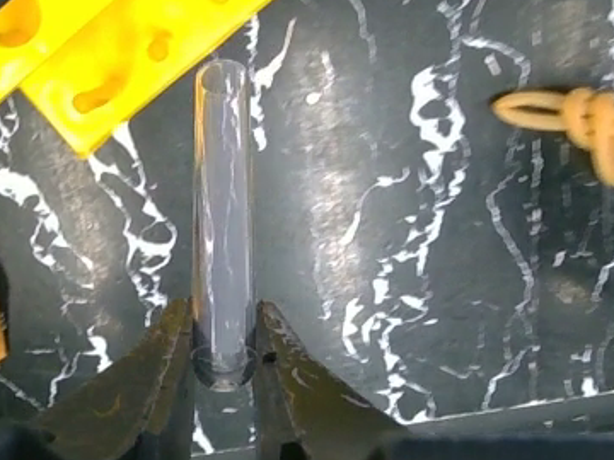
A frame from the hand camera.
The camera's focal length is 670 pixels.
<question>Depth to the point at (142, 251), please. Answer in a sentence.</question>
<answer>The point at (142, 251) lies at roughly 34.4 centimetres from the camera.</answer>
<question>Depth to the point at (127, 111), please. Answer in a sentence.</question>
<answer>The point at (127, 111) lies at roughly 30.8 centimetres from the camera.</answer>
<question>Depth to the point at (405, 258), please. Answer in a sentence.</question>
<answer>The point at (405, 258) lies at roughly 36.7 centimetres from the camera.</answer>
